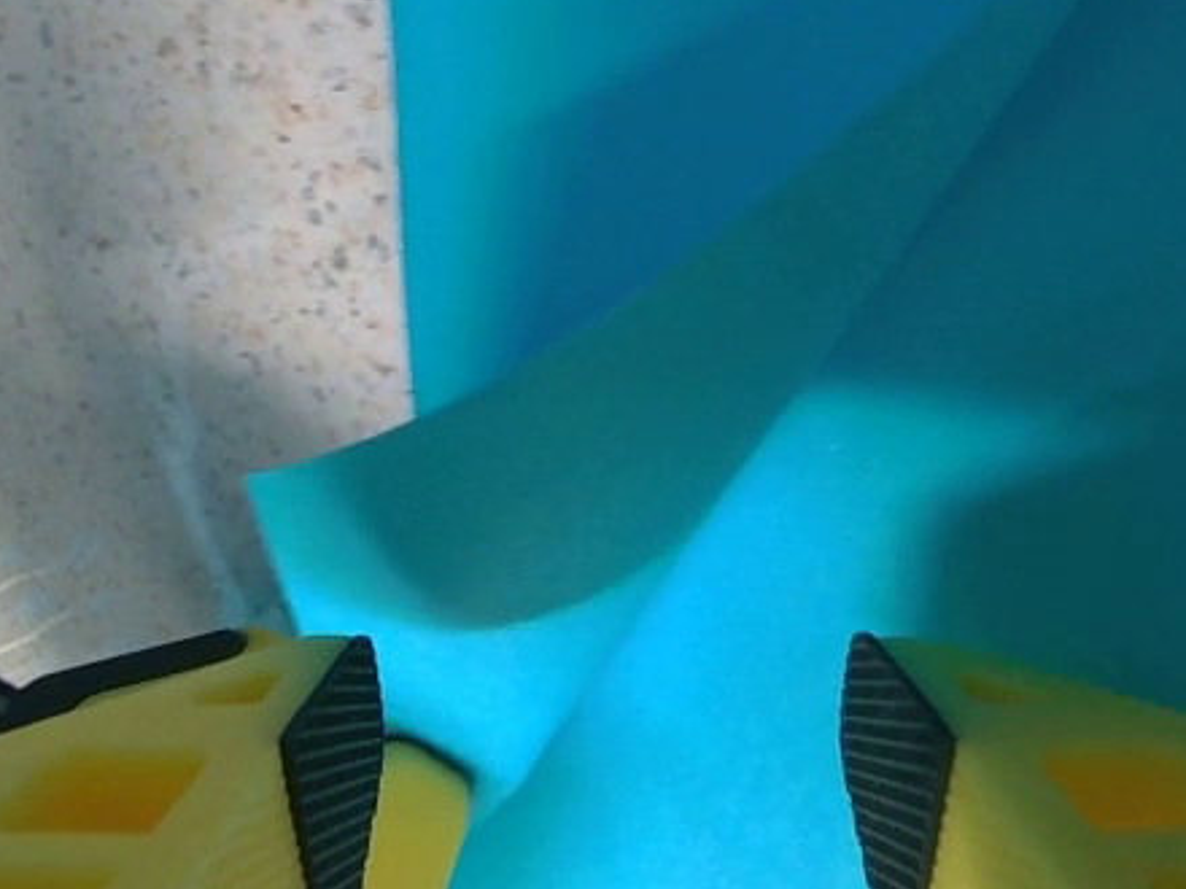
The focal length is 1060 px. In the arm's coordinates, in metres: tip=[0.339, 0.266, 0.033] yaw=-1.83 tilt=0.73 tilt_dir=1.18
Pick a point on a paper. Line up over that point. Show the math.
Paper: at (823, 332)
Where the gripper would land: (749, 577)
Offset right in the picture ≈ 0.007 m
Offset up in the picture ≈ 0.029 m
Picture right, in the arm's axes = (cos(yaw), sin(yaw)) = (cos(-1.83), sin(-1.83)) = (-0.256, -0.967)
Picture up, in the arm's axes = (-sin(yaw), cos(yaw)) = (0.967, -0.256)
Move = offset right × picture right + offset up × picture up = 0.007 × (-0.256, -0.967) + 0.029 × (0.967, -0.256) = (0.026, -0.014) m
New position = tip + move = (0.339, 0.266) + (0.026, -0.014) = (0.365, 0.252) m
Length of the move = √(0.026² + (-0.014)²) = 0.030 m
Lined up before the move (within 0.02 m)? 0.030 ≥ 0.02, so no
